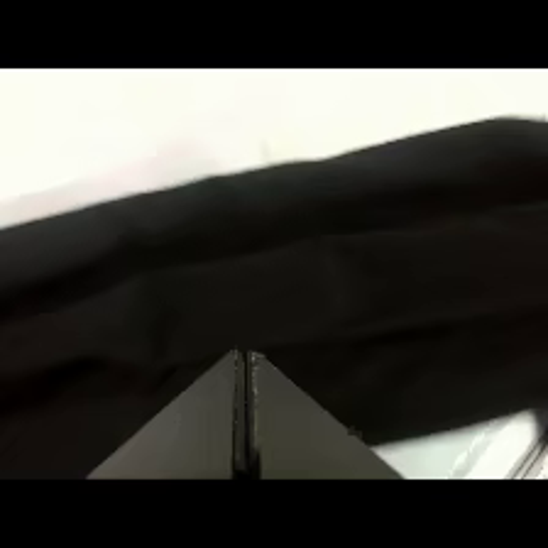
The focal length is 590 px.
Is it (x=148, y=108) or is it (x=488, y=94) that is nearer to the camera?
(x=148, y=108)

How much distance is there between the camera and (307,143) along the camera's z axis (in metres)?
0.39

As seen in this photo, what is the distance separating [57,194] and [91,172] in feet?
0.07

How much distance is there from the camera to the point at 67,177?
0.28 meters

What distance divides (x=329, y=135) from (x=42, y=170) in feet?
0.65

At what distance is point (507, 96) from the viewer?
1.783ft

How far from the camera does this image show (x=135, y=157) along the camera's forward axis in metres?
0.30

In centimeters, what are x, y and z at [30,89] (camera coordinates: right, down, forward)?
(-10.4, -9.0, 27.3)

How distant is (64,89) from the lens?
0.28 m

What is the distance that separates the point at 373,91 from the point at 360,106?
19mm

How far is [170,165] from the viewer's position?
31.8 centimetres

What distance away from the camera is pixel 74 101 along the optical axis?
0.29m

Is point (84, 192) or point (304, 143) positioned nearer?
point (84, 192)

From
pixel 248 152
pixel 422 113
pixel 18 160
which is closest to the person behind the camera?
pixel 18 160

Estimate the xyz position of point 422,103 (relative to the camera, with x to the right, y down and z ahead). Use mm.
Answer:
(131, -142, 462)

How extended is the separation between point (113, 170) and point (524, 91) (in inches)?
17.40

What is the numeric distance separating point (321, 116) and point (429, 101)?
0.414 feet

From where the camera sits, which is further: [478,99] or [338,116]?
[478,99]

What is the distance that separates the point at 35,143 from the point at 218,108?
0.366ft

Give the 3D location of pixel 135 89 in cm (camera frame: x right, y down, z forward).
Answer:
(-6.3, -10.2, 30.7)

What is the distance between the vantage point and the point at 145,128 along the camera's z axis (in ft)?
1.02

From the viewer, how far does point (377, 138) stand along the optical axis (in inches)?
16.82

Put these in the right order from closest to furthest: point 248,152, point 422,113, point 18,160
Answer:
point 18,160 → point 248,152 → point 422,113
